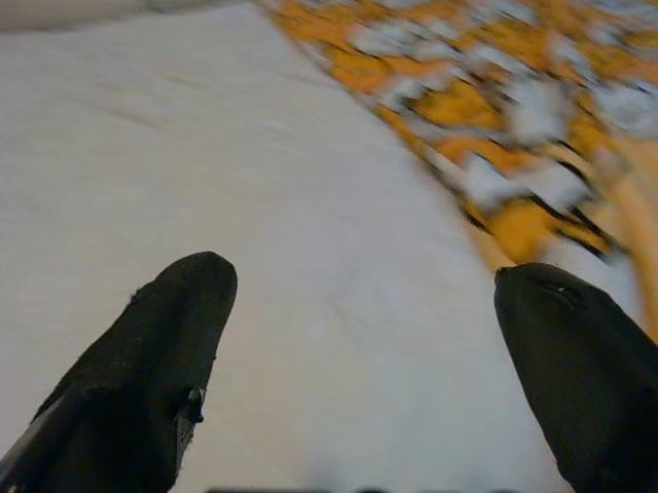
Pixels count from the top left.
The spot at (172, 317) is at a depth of 7 cm.
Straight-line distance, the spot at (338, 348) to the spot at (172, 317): 23 cm.
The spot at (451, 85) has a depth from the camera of 54 cm.
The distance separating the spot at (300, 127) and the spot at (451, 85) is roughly 20 cm.
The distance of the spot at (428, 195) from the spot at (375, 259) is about 11 cm.
